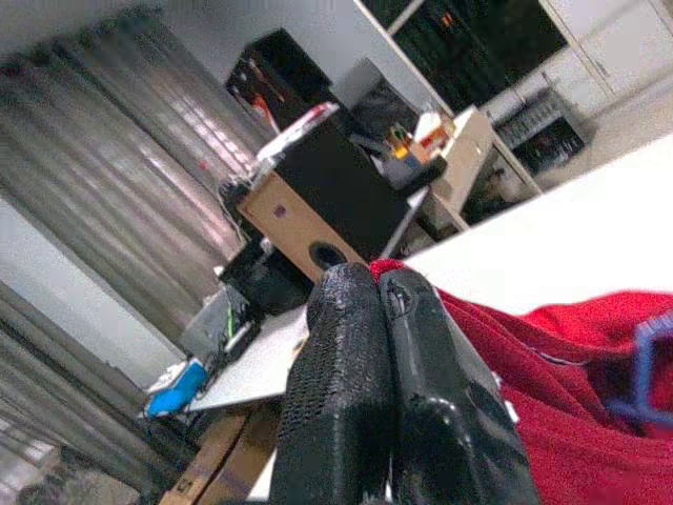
[request] Compute the depth of pixel [444, 170] in camera coordinates. [centimeters] Digits only.
[reply] 109.5
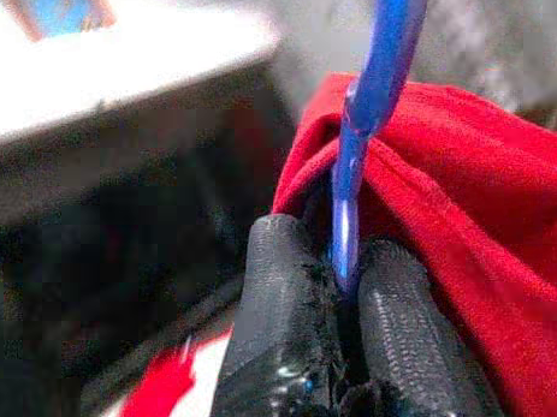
[request] Compute the depth of pixel [555, 185] in camera coordinates. [centimeters] Digits only.
[reply] 9.9
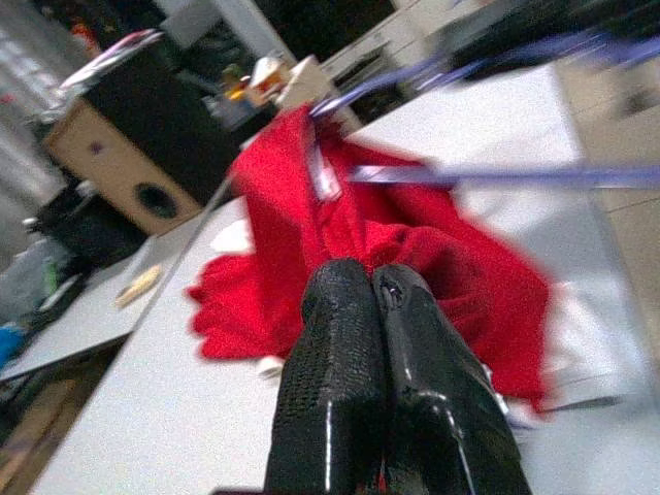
[request] Compute the depth of pixel [156, 237] in camera coordinates. [centimeters] Digits only.
[reply] 99.9
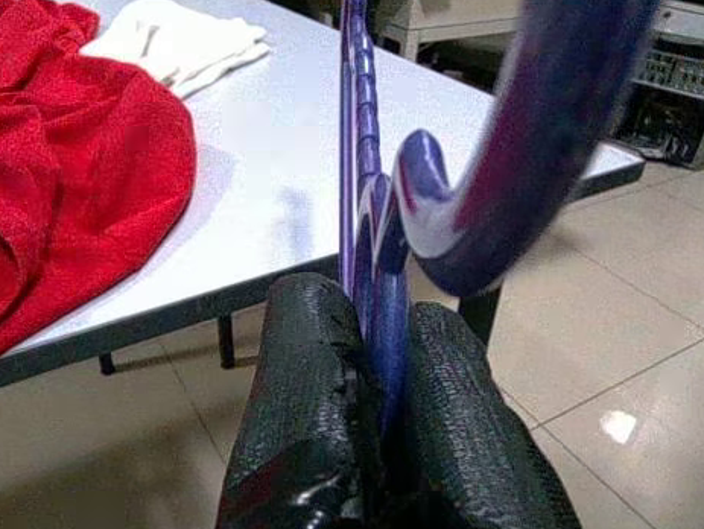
[request] Compute the depth of pixel [580, 432] in camera coordinates. [centimeters] Digits only.
[reply] 104.9
